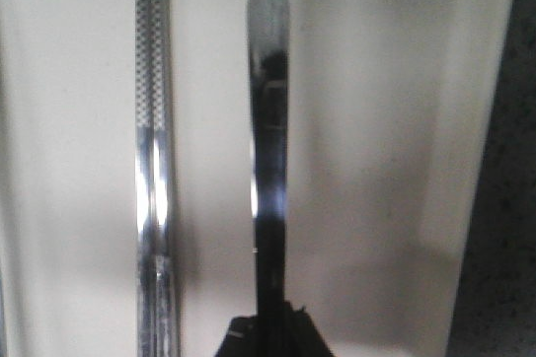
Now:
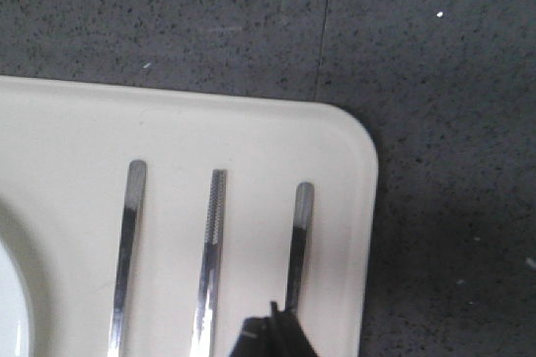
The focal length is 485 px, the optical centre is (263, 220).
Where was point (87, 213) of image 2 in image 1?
out of view
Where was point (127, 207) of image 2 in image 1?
out of view
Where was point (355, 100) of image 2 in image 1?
out of view
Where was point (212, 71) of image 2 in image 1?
out of view
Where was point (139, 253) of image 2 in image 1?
[9, 151]
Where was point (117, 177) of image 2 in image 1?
out of view
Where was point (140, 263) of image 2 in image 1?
[16, 171]
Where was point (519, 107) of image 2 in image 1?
out of view
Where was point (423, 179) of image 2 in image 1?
out of view
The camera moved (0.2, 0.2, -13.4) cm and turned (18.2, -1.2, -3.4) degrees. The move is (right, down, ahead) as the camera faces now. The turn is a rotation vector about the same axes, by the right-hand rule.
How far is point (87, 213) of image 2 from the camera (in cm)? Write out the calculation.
In image 1: out of view, so can't triangulate
Estimated depth ≈ 27.0 cm
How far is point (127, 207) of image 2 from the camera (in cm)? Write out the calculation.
In image 1: out of view, so can't triangulate
Estimated depth ≈ 26.7 cm
